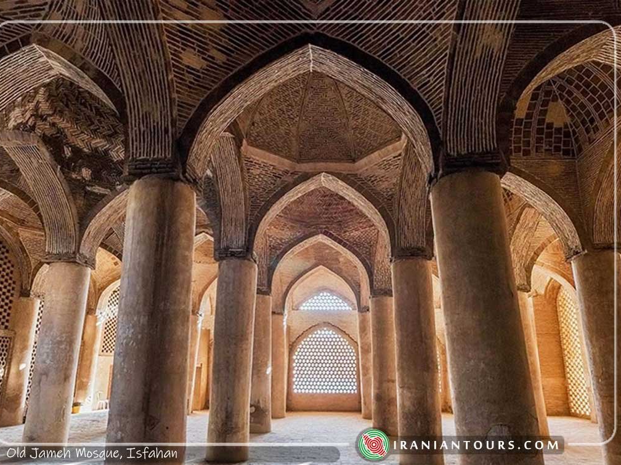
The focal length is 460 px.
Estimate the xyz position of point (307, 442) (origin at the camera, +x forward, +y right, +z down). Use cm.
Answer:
(939, -6, 428)

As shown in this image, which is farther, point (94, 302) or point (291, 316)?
point (291, 316)

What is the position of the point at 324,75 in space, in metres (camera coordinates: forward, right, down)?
(9.10, 0.27, -3.09)

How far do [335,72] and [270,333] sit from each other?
25.8 ft

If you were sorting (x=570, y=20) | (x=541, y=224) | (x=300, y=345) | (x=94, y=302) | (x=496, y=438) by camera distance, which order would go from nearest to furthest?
(x=496, y=438)
(x=570, y=20)
(x=541, y=224)
(x=94, y=302)
(x=300, y=345)

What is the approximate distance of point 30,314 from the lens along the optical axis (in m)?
12.5

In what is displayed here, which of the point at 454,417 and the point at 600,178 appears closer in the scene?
the point at 454,417

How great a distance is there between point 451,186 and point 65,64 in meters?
5.02

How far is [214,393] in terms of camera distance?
7667 mm

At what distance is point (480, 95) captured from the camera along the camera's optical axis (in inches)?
217

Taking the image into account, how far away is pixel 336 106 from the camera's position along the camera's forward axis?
947cm

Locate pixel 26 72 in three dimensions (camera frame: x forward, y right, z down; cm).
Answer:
(603, -374, -210)

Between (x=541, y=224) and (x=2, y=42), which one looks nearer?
(x=2, y=42)

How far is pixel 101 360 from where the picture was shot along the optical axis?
57.2 ft

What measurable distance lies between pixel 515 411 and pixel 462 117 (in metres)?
3.30

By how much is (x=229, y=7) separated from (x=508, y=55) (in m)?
3.45

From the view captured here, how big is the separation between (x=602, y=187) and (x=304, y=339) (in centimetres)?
1454

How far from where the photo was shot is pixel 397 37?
583 cm

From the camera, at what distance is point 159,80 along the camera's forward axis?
561 cm

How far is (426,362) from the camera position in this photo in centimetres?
780

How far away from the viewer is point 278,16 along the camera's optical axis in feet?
19.6

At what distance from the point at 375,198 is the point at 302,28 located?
4.22 metres

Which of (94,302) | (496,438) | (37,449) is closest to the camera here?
(496,438)
